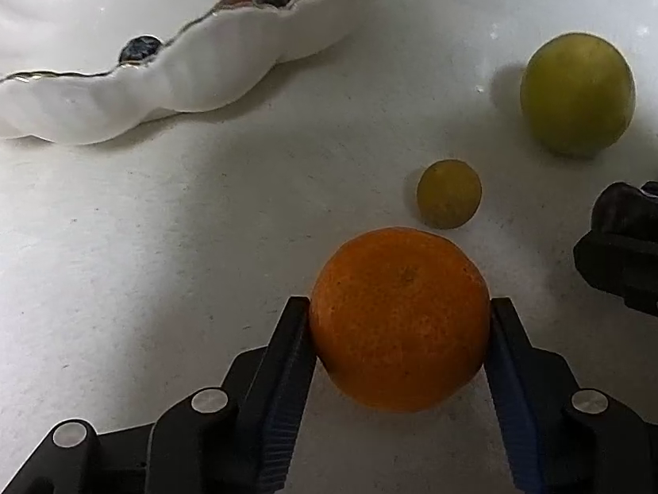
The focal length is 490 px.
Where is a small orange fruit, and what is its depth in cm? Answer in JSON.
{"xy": [397, 314], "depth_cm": 10.0}
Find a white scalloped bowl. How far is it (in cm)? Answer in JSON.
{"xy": [22, 38], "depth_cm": 21.3}
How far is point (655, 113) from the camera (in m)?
0.214
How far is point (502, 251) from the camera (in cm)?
16.5
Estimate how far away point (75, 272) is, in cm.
14.8
